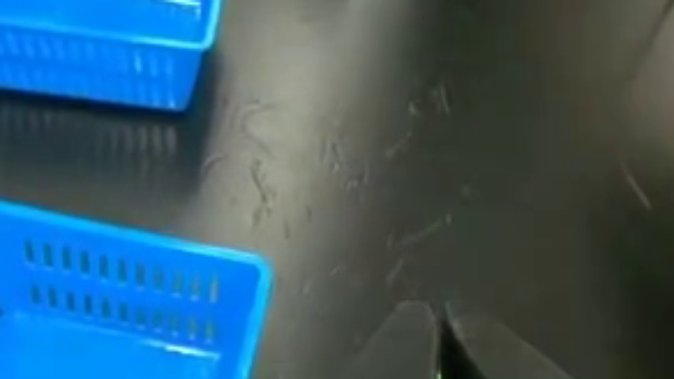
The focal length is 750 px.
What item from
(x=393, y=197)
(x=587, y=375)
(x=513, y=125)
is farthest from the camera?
(x=513, y=125)

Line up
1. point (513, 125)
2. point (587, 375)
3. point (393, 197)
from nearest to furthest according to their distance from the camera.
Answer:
point (587, 375) < point (393, 197) < point (513, 125)

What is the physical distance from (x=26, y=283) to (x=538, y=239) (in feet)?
0.783

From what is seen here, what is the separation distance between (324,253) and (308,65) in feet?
0.426

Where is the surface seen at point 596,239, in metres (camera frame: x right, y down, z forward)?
(0.136, 0.026, 0.387)

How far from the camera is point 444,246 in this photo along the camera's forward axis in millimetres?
370

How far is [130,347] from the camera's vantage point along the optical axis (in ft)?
1.021

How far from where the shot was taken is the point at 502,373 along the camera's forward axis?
8.1cm

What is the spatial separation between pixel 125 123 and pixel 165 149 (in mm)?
26

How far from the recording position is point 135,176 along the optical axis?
36.9 cm

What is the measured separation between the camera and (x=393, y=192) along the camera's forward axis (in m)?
0.386

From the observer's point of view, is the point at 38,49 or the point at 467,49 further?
the point at 467,49

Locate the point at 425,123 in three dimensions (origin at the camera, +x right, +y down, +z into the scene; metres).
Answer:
(0.050, -0.036, 0.422)

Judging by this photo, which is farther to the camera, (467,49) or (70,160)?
(467,49)

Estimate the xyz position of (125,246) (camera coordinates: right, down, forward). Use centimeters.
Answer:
(-7.7, 2.1, 28.3)

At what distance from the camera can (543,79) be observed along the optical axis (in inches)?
18.17

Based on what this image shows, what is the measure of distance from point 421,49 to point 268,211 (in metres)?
0.158

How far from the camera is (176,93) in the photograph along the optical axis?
0.384 meters

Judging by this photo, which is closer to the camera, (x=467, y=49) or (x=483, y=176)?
(x=483, y=176)

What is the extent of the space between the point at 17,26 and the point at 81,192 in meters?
0.079

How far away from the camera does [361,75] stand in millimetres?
439

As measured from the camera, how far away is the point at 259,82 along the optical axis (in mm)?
424

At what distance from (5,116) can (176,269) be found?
0.154m
